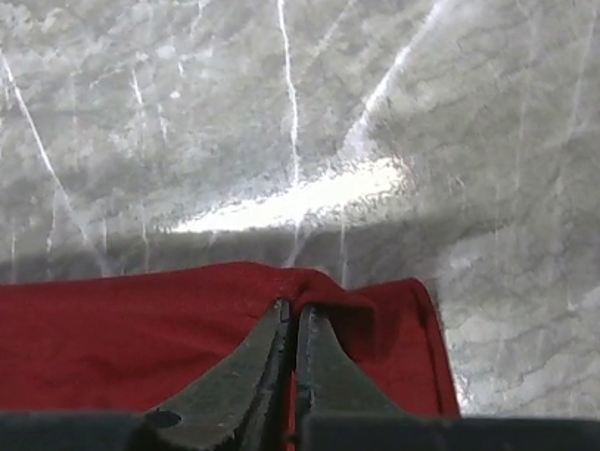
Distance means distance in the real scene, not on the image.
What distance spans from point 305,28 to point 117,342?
0.495 ft

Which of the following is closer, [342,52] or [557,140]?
[557,140]

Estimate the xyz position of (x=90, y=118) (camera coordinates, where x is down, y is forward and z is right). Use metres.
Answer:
(-0.050, 0.278, -0.099)

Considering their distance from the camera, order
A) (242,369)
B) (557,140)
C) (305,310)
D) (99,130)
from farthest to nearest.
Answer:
(99,130)
(557,140)
(305,310)
(242,369)

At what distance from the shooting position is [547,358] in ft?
0.688

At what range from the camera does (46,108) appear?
0.287 meters

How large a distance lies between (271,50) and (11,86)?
0.473 ft

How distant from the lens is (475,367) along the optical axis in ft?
0.723

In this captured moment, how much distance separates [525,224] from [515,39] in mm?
66

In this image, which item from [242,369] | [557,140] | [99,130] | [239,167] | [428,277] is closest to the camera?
[242,369]

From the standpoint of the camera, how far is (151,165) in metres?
0.268

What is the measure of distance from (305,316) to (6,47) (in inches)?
9.61

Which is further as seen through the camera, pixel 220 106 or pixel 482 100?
pixel 220 106

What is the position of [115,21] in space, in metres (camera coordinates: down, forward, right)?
(-0.092, 0.266, -0.083)

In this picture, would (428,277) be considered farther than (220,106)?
No

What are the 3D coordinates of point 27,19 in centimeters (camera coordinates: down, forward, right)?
(-9.9, 28.6, -13.2)

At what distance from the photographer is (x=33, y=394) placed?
0.263 metres

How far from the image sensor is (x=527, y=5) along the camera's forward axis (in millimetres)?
200

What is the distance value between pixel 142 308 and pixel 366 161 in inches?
4.29

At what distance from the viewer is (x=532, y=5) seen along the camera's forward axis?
20.0 centimetres

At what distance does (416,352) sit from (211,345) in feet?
0.264

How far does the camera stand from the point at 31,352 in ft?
0.847

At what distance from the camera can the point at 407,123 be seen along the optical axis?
22.1cm
